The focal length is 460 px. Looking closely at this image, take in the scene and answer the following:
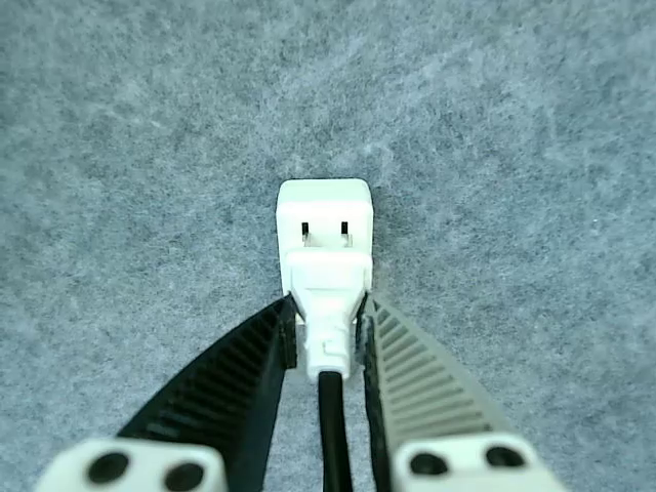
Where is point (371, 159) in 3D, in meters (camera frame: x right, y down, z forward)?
(0.014, -0.028, 0.149)

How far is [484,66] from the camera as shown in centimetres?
13.5

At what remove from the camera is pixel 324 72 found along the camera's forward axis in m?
0.137

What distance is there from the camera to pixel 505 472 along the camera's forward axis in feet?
0.235

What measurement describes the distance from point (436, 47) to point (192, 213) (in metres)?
0.094

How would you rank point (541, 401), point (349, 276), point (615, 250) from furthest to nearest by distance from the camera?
point (541, 401)
point (615, 250)
point (349, 276)

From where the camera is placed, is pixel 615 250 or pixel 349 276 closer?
pixel 349 276

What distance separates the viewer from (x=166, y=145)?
0.487 ft

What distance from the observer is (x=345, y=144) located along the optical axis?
14.7 cm

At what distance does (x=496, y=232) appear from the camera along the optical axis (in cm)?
16.2

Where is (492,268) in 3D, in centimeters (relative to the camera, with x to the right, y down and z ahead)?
(6.0, 0.8, 17.0)

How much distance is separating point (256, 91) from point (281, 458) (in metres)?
0.174

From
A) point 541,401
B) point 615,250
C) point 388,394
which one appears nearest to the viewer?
point 388,394

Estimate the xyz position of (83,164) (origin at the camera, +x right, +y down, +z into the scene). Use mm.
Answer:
(-80, -27, 152)

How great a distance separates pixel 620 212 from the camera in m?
0.158

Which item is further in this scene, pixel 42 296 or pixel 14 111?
pixel 42 296

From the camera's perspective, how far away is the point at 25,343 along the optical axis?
7.54 inches

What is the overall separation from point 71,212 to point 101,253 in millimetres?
18

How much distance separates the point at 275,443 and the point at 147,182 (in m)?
0.137

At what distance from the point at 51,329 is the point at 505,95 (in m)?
0.189

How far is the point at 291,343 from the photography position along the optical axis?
0.413 ft

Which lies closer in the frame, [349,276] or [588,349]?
[349,276]

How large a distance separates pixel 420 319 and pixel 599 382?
86mm
